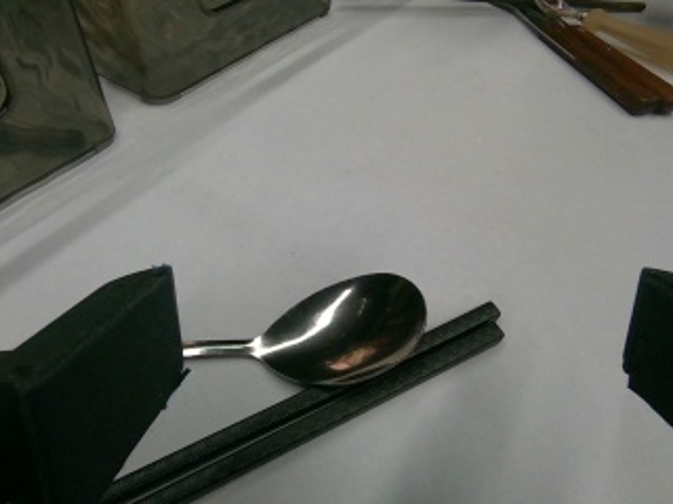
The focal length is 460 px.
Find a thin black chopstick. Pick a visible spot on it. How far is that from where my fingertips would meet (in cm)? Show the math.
Where the fingertips would meet: pixel (400, 282), depth ≈ 11.4 cm
Thin black chopstick: pixel (249, 444), depth ≈ 12.4 cm
Forward = object depth − fingertip depth = 12.4 − 11.4 = 1.0 cm
Right of the fingertips ≈ -4.0 cm
Down from the fingertips ≈ 4.5 cm
Distance = √(forward² + right² + down²) = √(1.0² + (-4.0)² + 4.5²) = 6.1 cm
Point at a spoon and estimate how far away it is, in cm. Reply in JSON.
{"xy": [348, 332], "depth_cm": 13.7}
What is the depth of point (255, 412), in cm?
13.0
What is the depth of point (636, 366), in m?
0.085
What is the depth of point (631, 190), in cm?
21.9
